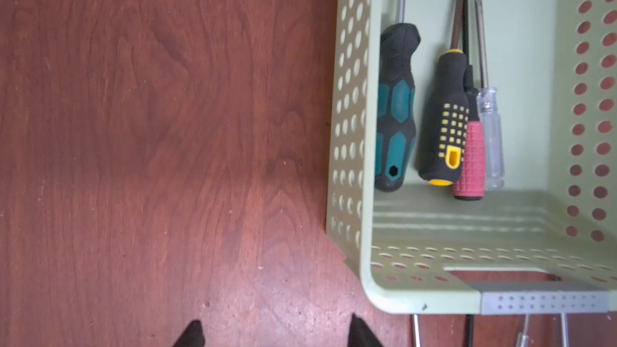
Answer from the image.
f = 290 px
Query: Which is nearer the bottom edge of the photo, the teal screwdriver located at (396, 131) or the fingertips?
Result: the fingertips
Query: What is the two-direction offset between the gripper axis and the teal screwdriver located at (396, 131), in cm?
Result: 8 right; 2 up
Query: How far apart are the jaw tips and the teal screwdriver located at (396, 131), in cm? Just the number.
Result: 14
